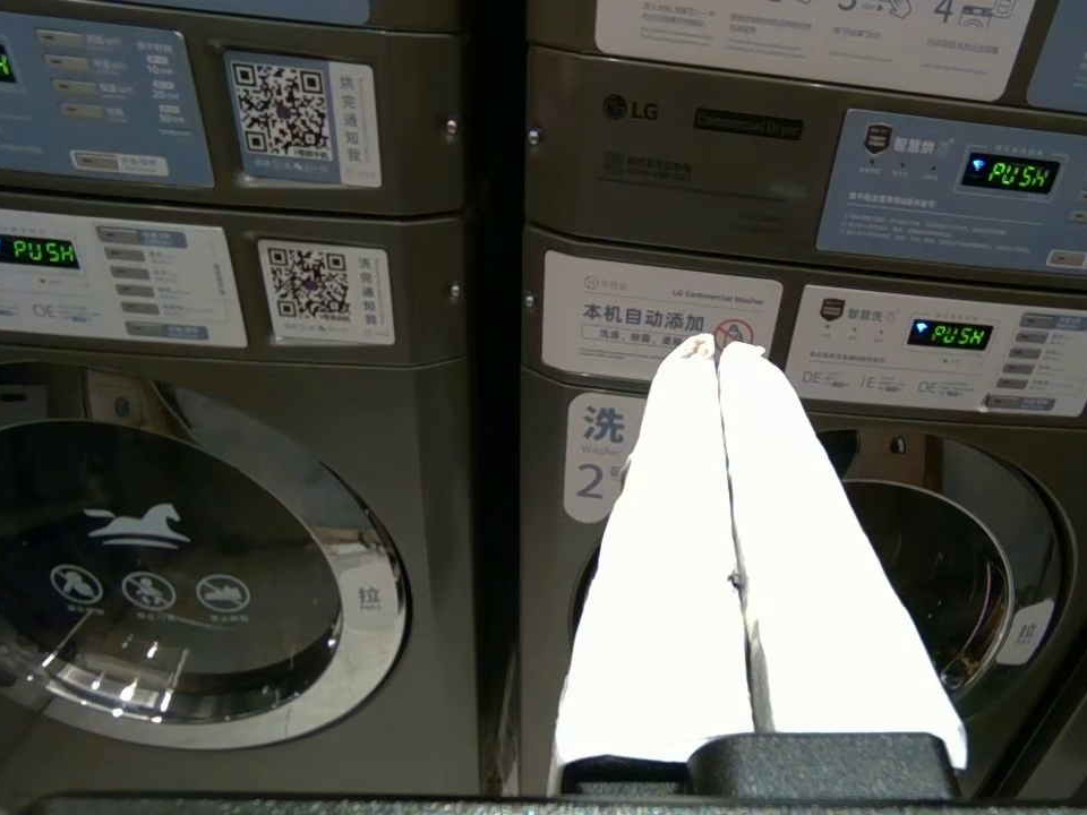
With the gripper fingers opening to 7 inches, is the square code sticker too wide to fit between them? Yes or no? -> No.
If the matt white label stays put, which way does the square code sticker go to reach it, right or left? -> Left.
